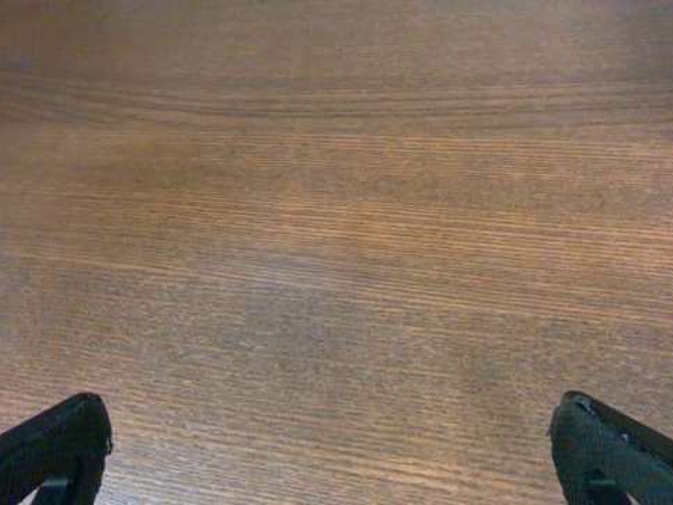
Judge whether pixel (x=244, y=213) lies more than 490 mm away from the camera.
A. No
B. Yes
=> A.
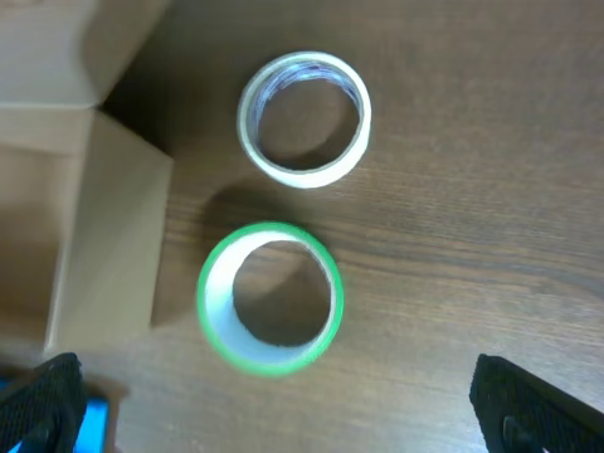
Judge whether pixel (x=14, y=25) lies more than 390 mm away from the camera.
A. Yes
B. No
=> B.
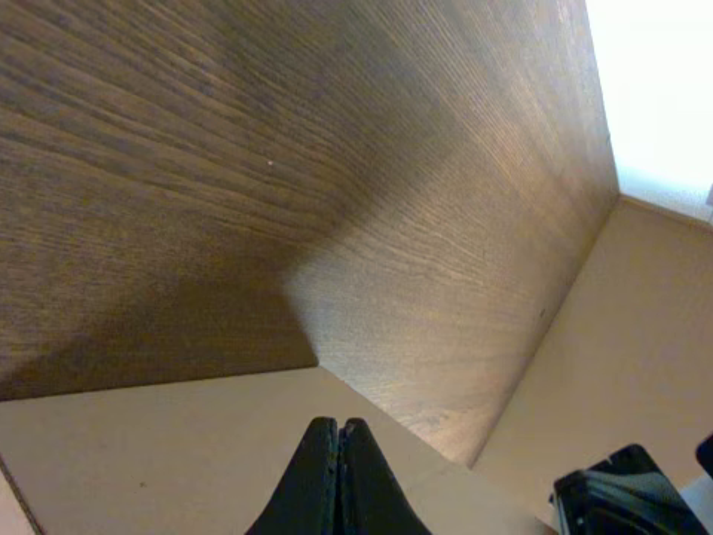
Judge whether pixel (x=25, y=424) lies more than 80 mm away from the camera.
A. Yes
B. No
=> A.
